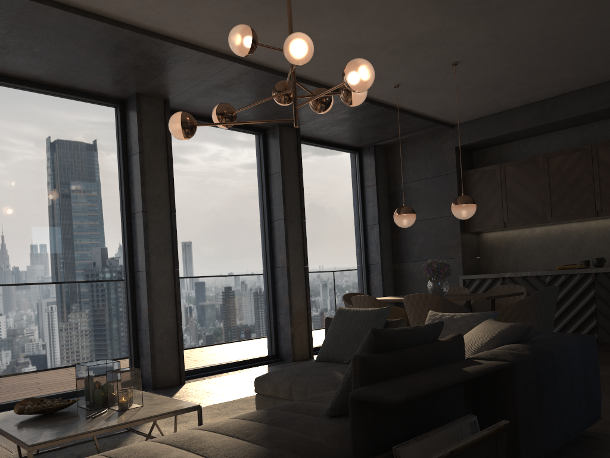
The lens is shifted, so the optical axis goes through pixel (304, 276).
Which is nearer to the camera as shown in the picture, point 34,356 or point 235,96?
point 34,356

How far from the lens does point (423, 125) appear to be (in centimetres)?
710

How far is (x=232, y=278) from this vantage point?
6405mm

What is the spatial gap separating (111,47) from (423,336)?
11.7ft

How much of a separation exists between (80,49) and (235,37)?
70.0 inches

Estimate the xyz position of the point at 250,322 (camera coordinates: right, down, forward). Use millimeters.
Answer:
(-680, 569, 6561)

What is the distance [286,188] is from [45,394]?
143 inches

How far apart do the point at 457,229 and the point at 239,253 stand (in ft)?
10.2

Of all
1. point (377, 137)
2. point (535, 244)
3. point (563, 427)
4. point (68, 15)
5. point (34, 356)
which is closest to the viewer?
point (563, 427)

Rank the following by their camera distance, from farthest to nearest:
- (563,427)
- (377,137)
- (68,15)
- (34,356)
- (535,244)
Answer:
1. (377,137)
2. (535,244)
3. (34,356)
4. (68,15)
5. (563,427)

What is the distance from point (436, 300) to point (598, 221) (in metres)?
3.35

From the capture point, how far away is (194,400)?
4688 millimetres

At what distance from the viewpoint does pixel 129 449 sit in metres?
2.07

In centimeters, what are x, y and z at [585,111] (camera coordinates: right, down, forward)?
(327, -193, 614)

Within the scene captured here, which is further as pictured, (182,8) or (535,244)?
(535,244)

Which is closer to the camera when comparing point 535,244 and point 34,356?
point 34,356

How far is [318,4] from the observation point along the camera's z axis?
3932 mm

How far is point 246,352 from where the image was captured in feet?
21.3

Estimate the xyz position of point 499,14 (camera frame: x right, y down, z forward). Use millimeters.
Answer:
(1569, -2121, 4243)

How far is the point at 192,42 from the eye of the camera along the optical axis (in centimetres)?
441

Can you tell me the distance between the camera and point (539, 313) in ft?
14.6

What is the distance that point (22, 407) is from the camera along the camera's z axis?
2.93 m

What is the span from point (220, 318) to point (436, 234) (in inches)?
134
